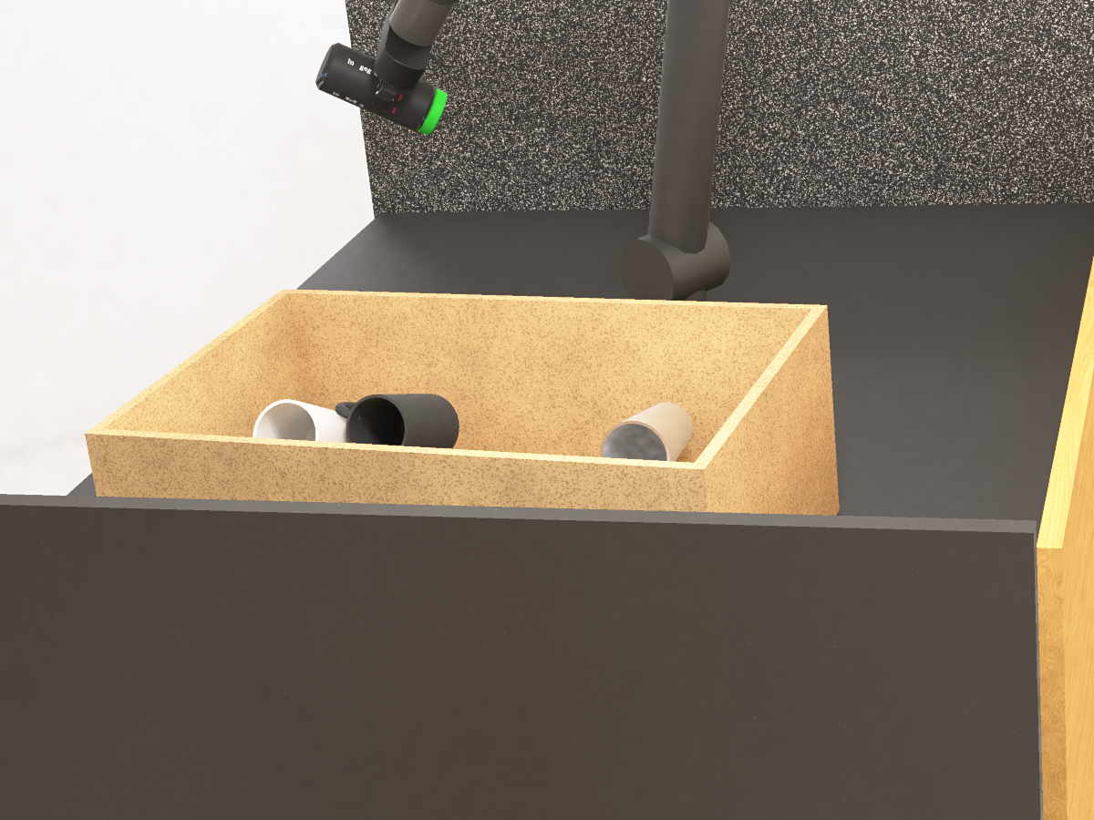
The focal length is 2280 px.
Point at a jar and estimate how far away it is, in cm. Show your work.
Position in the image: (361, 89)
Endpoints: (321, 63), (440, 115)
Size in the image = √((440 - 321)² + (115 - 63)²) = 130 px
Physical size ≈ 15.6 cm
Distance from the camera = focal length × physical size / size in the image = 2280 × 15.6 / 130 = 273.6 cm
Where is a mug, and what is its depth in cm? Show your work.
Position in the image: (387, 421)
Endpoints: (340, 415), (458, 422)
Size in the image = √((458 - 340)² + (422 - 415)²) = 118 px
Physical size ≈ 12.4 cm
Distance from the camera = focal length × physical size / size in the image = 2280 × 12.4 / 118 = 239.6 cm
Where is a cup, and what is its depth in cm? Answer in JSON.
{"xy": [645, 439], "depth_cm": 228.1}
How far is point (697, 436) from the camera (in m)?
2.318
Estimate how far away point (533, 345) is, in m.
2.347
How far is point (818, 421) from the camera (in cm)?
221.3
